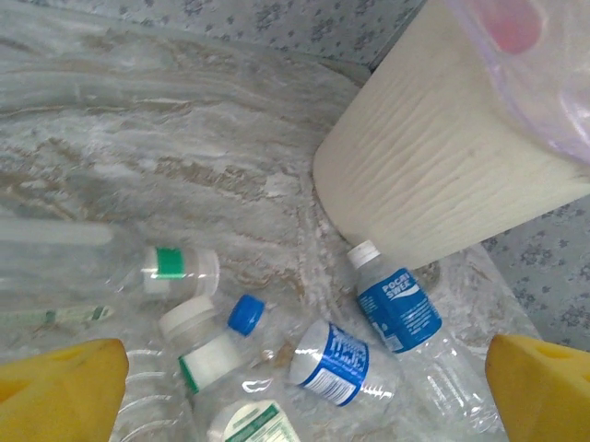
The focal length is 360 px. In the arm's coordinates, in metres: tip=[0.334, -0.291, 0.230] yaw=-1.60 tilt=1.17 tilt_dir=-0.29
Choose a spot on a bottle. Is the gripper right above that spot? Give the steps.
Bottle: pixel (52, 255)
Going straight down, the gripper lands at: (138, 437)
Gap right in the picture ≈ -0.092 m
Gap up in the picture ≈ 0.110 m
Picture right, in the arm's axes = (cos(yaw), sin(yaw)) = (cos(-1.60), sin(-1.60)) = (-0.029, -1.000)
Picture up, in the arm's axes = (-sin(yaw), cos(yaw)) = (1.000, -0.029)
Move = gap right × picture right + gap up × picture up = -0.092 × (-0.029, -1.000) + 0.110 × (1.000, -0.029) = (0.113, 0.089) m
Goal = tip + move = (0.334, -0.291) + (0.113, 0.089) = (0.447, -0.202) m
Length of the move = √(0.113² + 0.089²) = 0.144 m
Lined up (within 0.02 m)? 0.144 ≥ 0.02, so no
